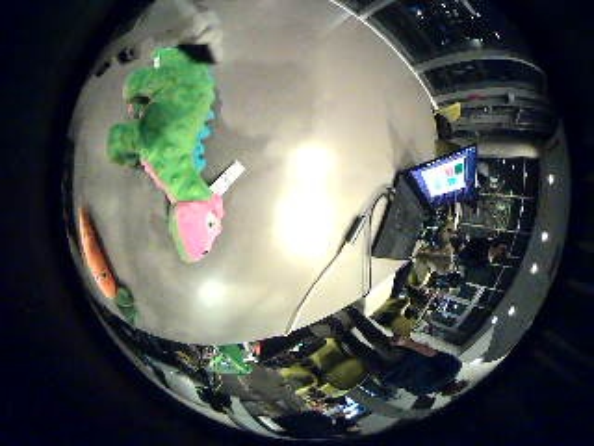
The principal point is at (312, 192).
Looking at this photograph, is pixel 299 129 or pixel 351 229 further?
pixel 351 229

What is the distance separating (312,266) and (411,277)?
3257 mm

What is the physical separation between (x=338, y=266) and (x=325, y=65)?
17.08 inches

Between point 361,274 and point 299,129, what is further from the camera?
point 361,274

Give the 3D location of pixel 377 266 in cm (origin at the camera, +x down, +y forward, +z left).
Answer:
(25.4, 37.5, -19.8)

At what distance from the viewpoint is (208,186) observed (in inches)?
5.92

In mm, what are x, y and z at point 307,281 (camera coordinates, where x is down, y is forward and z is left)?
(188, 239, 15)

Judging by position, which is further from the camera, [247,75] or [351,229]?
[351,229]

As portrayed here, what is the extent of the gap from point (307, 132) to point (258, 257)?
0.700 ft

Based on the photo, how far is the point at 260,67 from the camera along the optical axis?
0.17 metres

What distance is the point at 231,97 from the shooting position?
154 millimetres

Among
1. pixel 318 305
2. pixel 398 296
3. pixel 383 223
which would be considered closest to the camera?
pixel 318 305

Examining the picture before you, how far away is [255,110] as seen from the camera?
6.88 inches

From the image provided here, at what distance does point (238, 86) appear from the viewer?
15.7 centimetres

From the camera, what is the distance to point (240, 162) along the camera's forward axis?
17.2 cm

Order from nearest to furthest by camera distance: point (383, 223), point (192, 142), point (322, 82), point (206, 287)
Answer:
point (192, 142) → point (206, 287) → point (322, 82) → point (383, 223)

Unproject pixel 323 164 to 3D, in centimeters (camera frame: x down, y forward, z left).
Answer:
(-3.8, 24.3, -1.6)

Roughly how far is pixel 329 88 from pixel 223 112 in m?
0.20

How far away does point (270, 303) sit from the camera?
0.20 metres

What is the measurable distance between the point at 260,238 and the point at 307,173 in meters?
0.12

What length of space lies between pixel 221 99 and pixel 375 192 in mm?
361

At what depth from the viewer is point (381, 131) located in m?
0.33

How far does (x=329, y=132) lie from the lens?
24.4 centimetres
